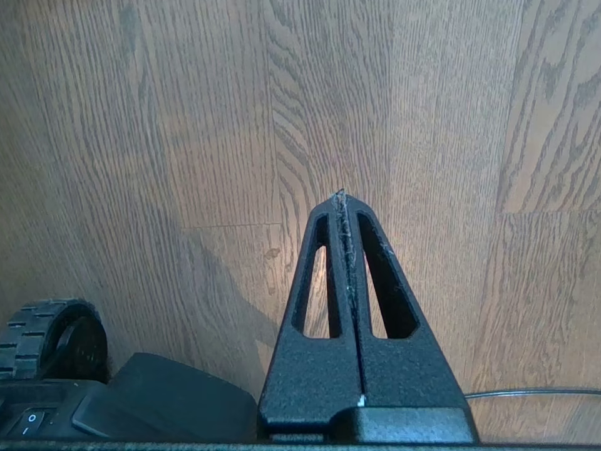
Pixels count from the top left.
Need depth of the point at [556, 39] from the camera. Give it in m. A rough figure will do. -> 0.39
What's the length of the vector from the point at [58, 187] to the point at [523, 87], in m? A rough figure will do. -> 0.52
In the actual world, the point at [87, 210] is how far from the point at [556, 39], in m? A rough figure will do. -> 0.54
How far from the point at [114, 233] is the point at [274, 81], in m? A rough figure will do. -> 0.27
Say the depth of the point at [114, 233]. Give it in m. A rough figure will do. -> 0.49
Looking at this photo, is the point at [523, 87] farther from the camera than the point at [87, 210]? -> No.
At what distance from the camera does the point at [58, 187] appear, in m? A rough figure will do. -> 0.47
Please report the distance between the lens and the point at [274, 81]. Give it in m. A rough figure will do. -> 0.42
